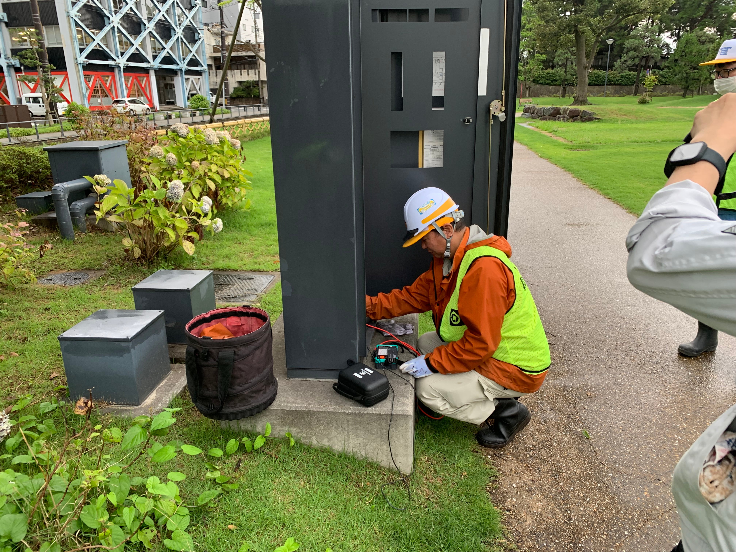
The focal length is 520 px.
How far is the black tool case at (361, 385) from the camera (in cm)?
285.4
